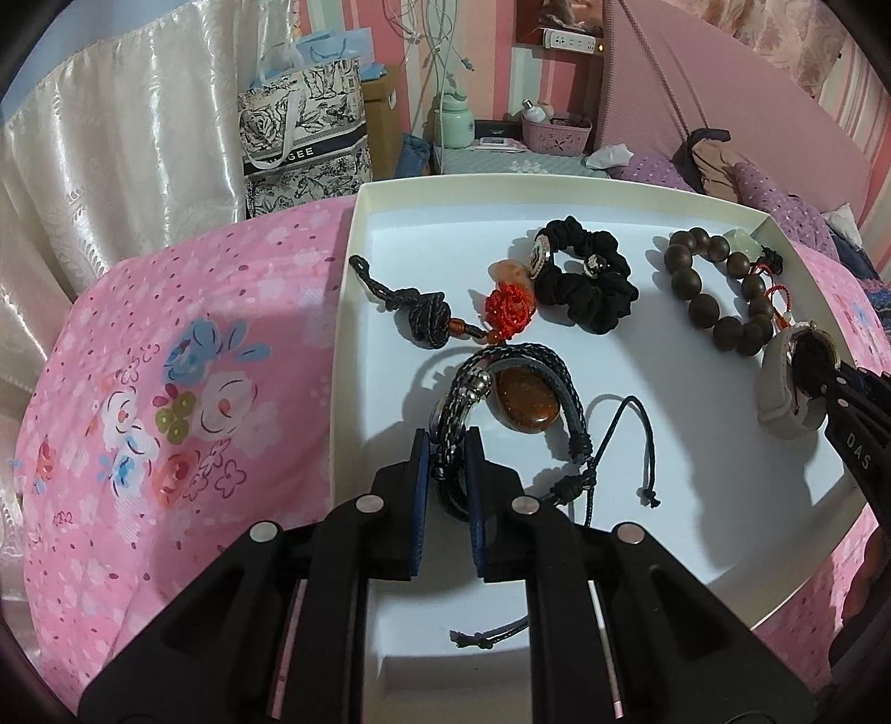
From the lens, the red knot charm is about 0.15 meters away.
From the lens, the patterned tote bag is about 0.48 meters away.
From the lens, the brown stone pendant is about 0.13 meters away.
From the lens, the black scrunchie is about 0.15 meters away.
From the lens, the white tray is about 0.10 meters away.
